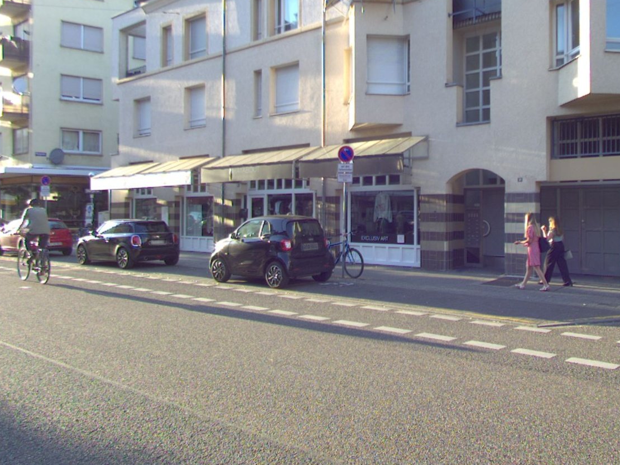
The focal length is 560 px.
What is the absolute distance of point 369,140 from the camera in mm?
16558

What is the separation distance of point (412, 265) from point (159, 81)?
14.5 metres

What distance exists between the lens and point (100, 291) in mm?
11966

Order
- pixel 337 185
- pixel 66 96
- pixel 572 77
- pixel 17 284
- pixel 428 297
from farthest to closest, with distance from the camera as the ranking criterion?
1. pixel 66 96
2. pixel 337 185
3. pixel 17 284
4. pixel 572 77
5. pixel 428 297

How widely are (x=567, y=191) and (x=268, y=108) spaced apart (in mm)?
10392

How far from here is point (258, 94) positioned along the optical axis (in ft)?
65.9

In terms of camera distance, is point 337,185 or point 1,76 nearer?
point 337,185

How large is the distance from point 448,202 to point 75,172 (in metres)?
25.0

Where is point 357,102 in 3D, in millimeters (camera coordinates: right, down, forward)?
(1367, -3546, 15392)

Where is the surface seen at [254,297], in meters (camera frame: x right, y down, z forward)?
(-1.04, 1.23, 11.16)

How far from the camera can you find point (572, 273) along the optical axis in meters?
11.5

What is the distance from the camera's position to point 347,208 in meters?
17.2

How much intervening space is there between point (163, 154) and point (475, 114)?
1354 cm

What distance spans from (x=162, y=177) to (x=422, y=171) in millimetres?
10900

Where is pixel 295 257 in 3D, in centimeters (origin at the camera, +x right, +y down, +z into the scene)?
(-29, 53, 1233)

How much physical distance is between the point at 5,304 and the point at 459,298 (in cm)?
795

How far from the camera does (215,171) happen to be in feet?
62.8

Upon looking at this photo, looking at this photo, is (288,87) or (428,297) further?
(288,87)

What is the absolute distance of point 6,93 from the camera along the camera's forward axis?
36.1 meters

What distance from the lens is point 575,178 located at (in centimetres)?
1228

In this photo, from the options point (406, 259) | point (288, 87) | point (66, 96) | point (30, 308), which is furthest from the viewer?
point (66, 96)

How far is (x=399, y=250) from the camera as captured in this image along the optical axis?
16.0 metres

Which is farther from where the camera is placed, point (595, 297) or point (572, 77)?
point (572, 77)
